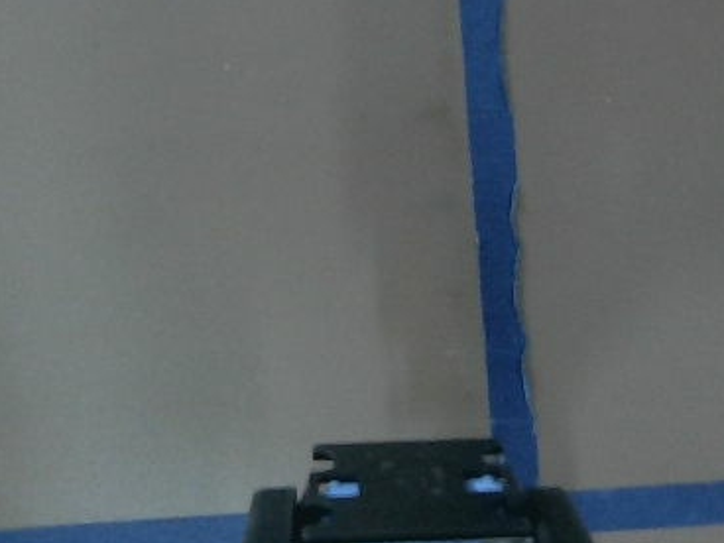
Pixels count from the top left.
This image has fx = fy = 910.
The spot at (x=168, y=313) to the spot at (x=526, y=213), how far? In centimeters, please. 8.3 cm.
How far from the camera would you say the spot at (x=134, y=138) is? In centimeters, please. 20.1 cm.
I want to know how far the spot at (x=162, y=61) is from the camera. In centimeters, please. 19.9 cm.
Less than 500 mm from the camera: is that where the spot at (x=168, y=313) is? Yep.
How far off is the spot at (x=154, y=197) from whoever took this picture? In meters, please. 0.203 m.
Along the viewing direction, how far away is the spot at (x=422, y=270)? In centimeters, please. 20.2 cm.
